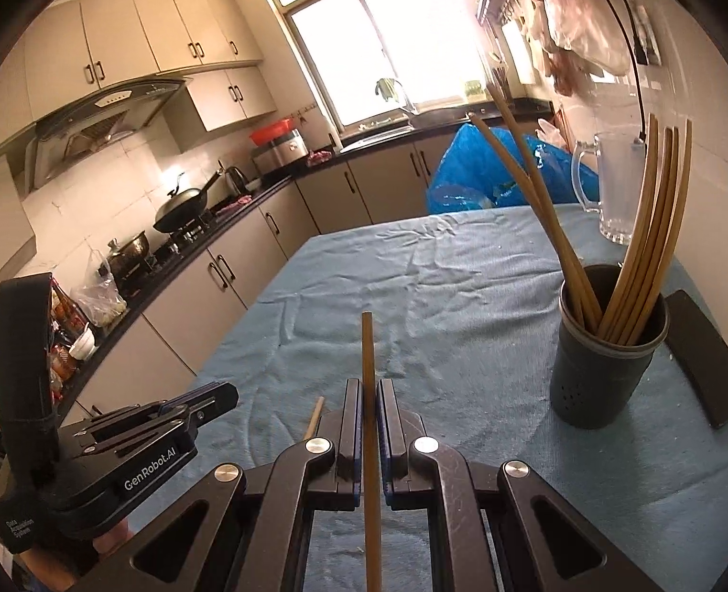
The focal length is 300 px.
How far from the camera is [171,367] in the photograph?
872 millimetres

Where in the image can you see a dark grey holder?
(604, 363)

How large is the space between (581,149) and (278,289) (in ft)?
1.832

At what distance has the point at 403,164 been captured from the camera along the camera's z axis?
136.2cm

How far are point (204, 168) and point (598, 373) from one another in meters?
2.092

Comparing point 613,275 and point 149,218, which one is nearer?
point 613,275

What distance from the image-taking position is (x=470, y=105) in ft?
4.742

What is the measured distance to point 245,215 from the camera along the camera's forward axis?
126.1cm

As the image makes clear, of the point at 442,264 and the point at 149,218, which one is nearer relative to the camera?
the point at 442,264

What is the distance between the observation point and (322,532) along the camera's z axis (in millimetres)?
173

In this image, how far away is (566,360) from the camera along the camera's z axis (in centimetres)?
15.6

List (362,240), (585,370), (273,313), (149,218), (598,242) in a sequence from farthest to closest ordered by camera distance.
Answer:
(149,218)
(362,240)
(273,313)
(598,242)
(585,370)

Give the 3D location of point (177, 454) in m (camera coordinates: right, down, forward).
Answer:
(-0.082, 0.068, 0.095)

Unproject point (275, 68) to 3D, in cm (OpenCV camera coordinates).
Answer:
(-64.0, -166.7, 159.1)

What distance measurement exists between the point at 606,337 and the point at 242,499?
8.74 inches

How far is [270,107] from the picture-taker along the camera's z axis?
68.98 inches

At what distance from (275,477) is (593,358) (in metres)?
0.167

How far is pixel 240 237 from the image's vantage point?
4.037 feet
